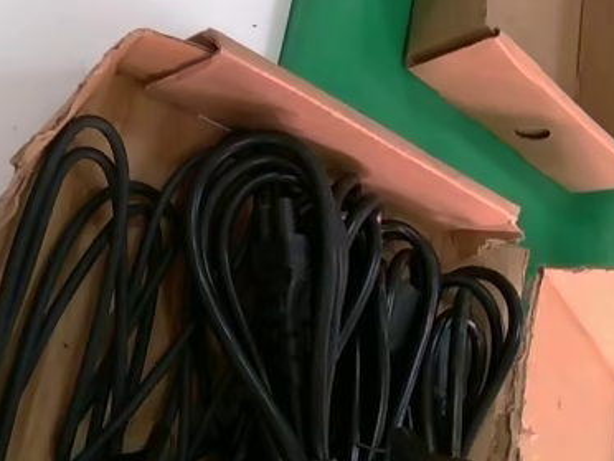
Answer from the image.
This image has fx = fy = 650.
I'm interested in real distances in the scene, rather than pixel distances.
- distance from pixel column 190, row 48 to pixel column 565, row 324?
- 268 mm.
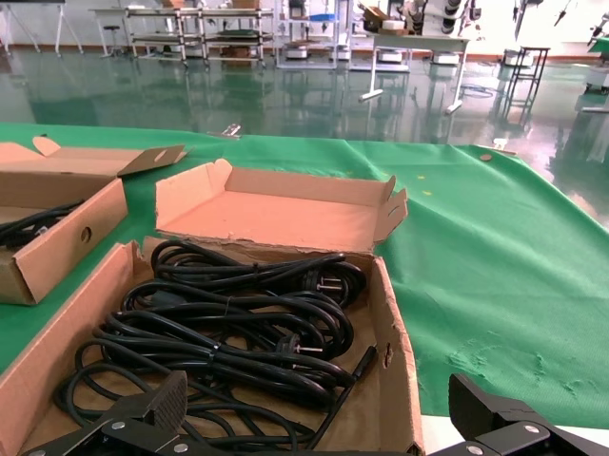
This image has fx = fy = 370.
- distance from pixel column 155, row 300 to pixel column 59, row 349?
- 76 mm.
